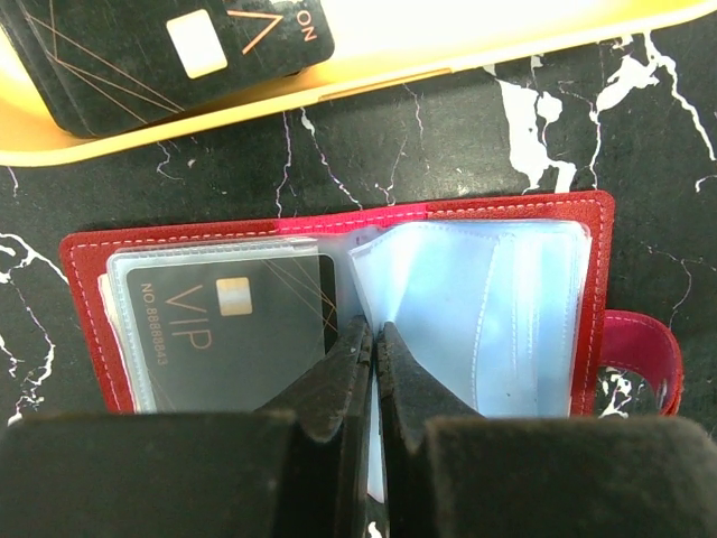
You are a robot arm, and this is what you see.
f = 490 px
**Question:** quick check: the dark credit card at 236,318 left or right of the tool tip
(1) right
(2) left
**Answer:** (2)

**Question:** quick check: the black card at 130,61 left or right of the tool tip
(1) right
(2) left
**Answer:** (2)

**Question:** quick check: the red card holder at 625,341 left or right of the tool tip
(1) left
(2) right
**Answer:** (2)

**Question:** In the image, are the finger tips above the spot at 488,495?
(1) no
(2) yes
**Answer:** (2)

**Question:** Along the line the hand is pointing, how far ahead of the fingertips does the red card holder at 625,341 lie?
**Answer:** 0.005 metres

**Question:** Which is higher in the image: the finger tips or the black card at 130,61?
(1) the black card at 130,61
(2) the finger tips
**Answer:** (1)

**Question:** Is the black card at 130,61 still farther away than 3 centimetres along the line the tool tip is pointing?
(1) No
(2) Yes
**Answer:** (1)

